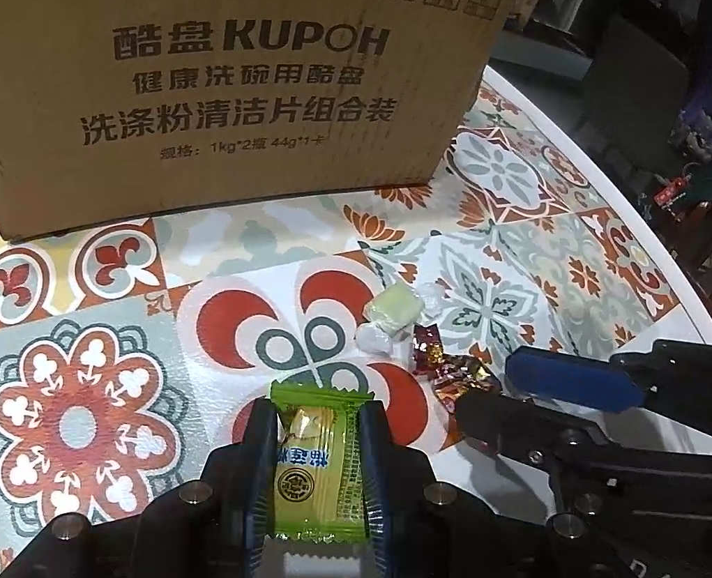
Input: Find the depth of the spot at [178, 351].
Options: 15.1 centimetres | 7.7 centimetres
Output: 15.1 centimetres
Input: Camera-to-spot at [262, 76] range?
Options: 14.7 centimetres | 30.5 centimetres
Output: 14.7 centimetres
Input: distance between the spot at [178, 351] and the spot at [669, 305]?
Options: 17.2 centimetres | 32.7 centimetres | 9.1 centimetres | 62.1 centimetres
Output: 32.7 centimetres
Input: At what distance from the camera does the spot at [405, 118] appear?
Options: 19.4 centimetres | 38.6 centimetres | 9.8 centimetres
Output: 19.4 centimetres
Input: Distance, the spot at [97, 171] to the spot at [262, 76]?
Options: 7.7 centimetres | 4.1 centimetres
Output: 7.7 centimetres
